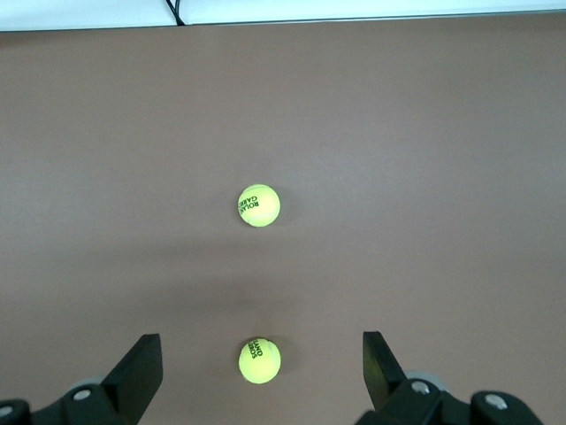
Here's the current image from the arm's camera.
The z-distance from the camera to the spot at pixel (22, 74) is 57.6 centimetres.
From the look of it, the spot at pixel (512, 235) is 59.0 centimetres from the camera.
The real-world distance between the spot at pixel (434, 312) and the spot at pixel (294, 324) is approximately 24.3 centimetres.
Measured in 3D, the distance from the spot at pixel (22, 74) to the spot at pixel (422, 176) is 70.2 centimetres.
